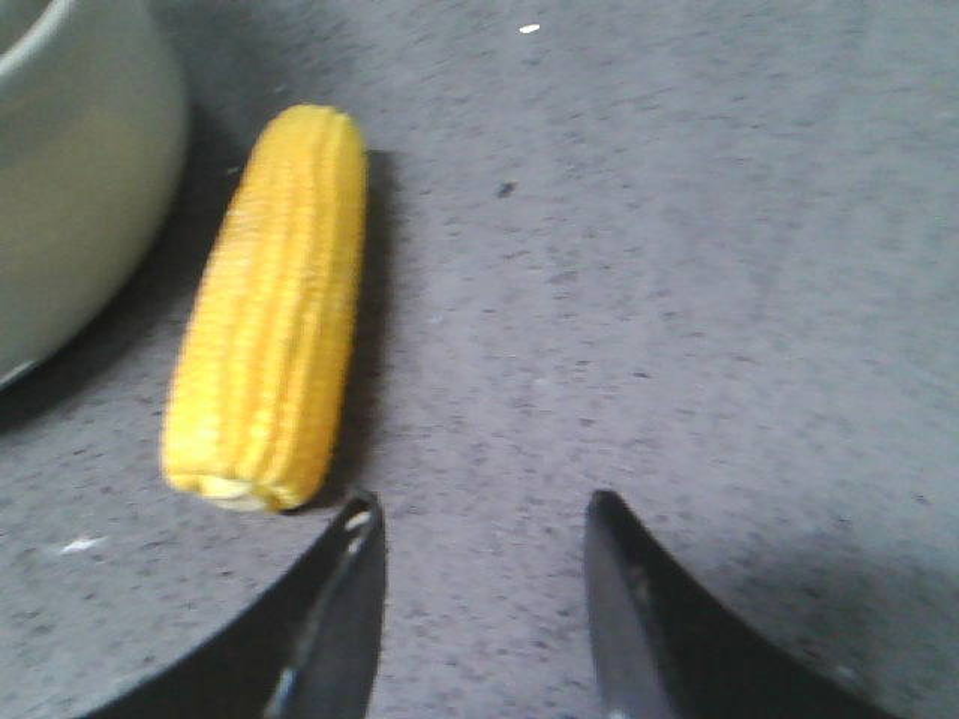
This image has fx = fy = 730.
Question: Tell me if the corn would slide into a 4 inches opening without touching the sides. True or false?
Answer: True.

Question: Estimate the camera's range to the corn. I need it in inches. Tell me briefly.
Answer: Somewhere near 8.5 inches.

